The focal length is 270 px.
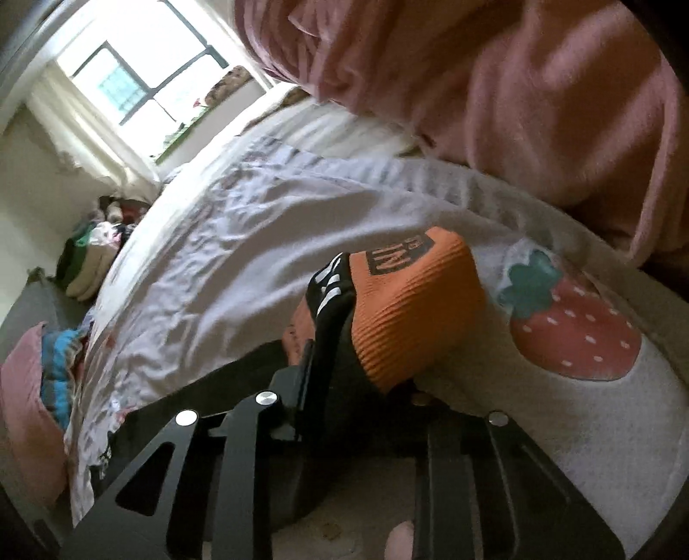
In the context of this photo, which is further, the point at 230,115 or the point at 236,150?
the point at 230,115

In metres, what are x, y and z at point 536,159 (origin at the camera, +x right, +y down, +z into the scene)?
(0.068, -0.043, 0.066)

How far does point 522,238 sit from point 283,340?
14.9 centimetres

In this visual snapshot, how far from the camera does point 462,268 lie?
0.244ft

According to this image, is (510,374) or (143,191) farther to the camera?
(143,191)

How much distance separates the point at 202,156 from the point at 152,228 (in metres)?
0.508

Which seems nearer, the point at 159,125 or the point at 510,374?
the point at 510,374

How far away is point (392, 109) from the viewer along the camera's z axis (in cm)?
16.5

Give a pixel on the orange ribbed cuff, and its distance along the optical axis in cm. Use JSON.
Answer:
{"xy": [414, 302], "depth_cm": 7.3}

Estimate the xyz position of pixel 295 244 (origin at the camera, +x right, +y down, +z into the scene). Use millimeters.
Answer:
(-36, -29, 197)

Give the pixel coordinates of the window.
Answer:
(142, 82)

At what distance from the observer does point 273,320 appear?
6.76 inches

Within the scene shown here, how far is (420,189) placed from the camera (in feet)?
0.493

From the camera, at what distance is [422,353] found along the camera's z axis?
0.248 feet

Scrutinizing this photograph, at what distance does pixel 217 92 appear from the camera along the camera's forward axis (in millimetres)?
1849

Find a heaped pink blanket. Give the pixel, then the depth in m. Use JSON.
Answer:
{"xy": [517, 108], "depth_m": 0.057}

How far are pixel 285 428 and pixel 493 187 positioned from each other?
0.133 m

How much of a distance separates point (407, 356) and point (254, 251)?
187 mm

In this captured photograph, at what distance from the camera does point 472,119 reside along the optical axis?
82 mm

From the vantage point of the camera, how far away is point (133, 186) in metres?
1.675
